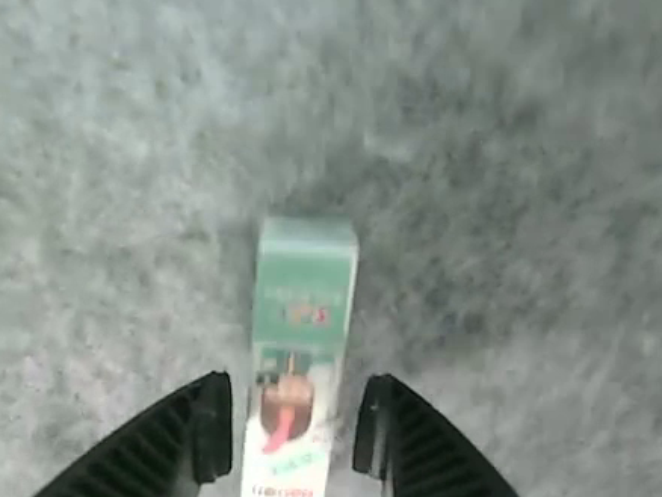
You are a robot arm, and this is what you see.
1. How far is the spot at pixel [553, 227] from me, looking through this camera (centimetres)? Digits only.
12.3
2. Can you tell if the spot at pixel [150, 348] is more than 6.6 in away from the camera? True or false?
false
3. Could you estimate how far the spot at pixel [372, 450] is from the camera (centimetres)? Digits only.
11.5
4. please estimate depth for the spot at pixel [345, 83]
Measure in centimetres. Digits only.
11.3
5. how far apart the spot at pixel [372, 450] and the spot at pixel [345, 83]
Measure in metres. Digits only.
0.061
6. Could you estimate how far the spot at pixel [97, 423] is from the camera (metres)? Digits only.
0.133
